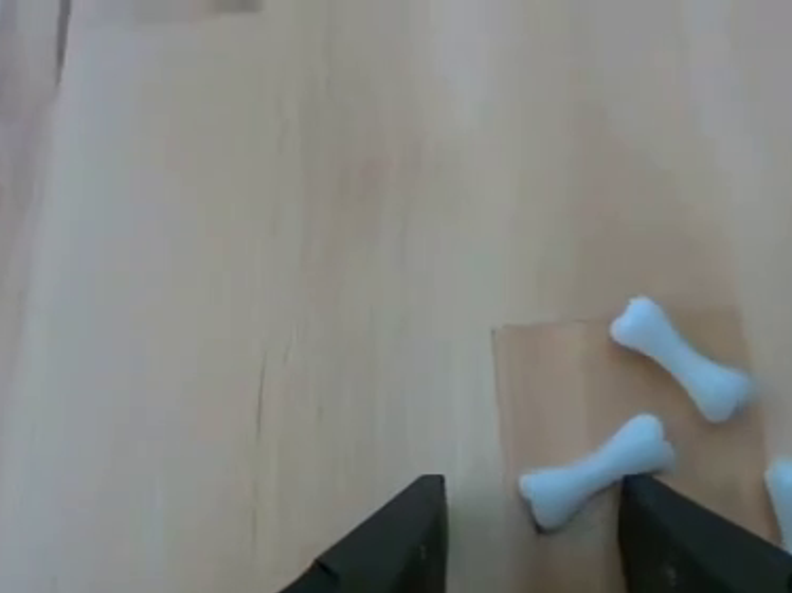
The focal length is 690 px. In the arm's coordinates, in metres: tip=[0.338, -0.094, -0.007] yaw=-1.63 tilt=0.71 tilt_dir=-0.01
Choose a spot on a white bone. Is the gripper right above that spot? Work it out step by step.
White bone: pixel (551, 502)
Going straight down, the gripper lands at: (537, 507)
Error right in the picture ~ 0.002 m
Error up in the picture ~ 0.001 m
Picture right, in the arm's axes = (cos(yaw), sin(yaw)) = (cos(-1.63), sin(-1.63)) = (-0.059, -0.998)
Picture up, in the arm's axes = (-sin(yaw), cos(yaw)) = (0.998, -0.059)
Move = error right * picture right + error up * picture up = 0.002 * (-0.059, -0.998) + 0.001 * (0.998, -0.059) = (0.001, -0.002) m
Target = tip + move = (0.338, -0.094) + (0.001, -0.002) = (0.339, -0.096) m
Length of the move = sqrt(0.001**2 + (-0.002)**2) = 0.002 m
Lined up (within 0.02 m)? 0.002 < 0.02, so yes
